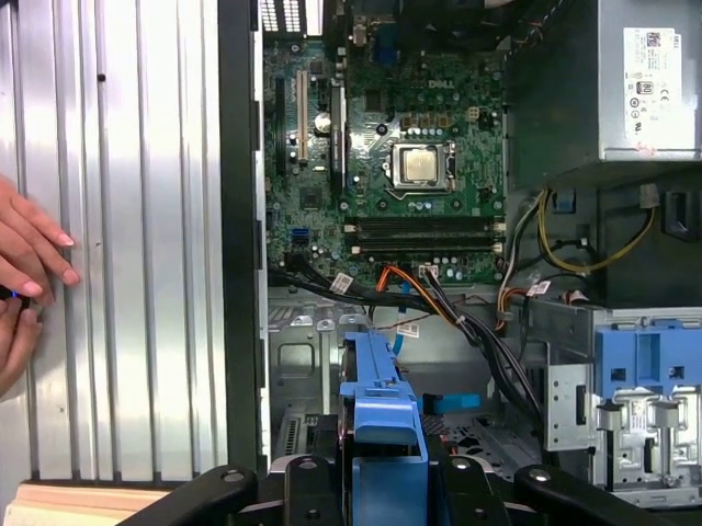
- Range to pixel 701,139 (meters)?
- Roughly 0.308 m.
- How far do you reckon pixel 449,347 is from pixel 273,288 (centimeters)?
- My estimate is 19.5 cm.
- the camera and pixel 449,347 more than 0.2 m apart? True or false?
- True.
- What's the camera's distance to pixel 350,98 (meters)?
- I'd say 0.433 m.
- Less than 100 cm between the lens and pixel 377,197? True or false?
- True.
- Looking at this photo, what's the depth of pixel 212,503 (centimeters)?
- Depth: 9.6 cm.
